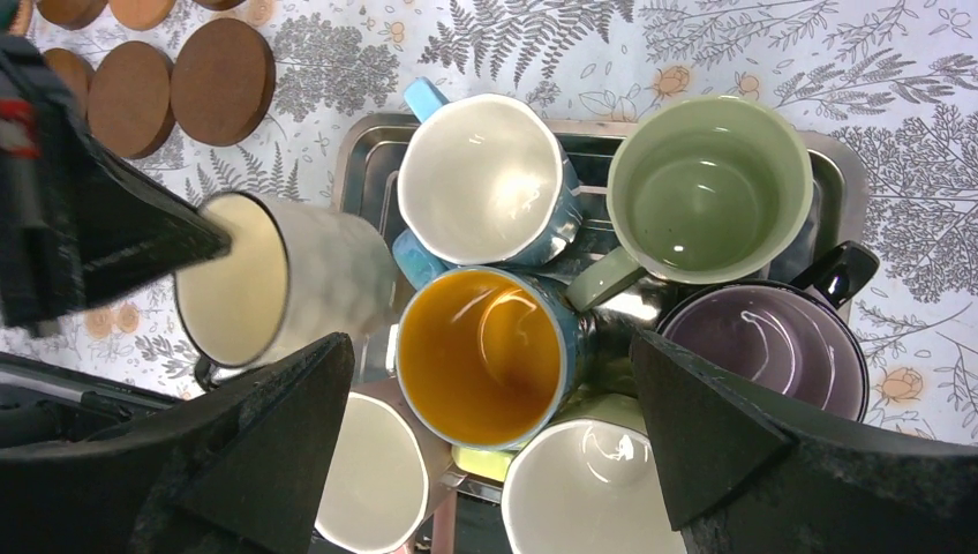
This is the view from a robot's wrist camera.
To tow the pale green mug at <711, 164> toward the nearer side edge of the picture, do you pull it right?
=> yes
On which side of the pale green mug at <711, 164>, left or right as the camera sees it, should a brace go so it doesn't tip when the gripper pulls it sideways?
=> left
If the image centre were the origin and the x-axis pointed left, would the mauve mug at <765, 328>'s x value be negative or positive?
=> negative
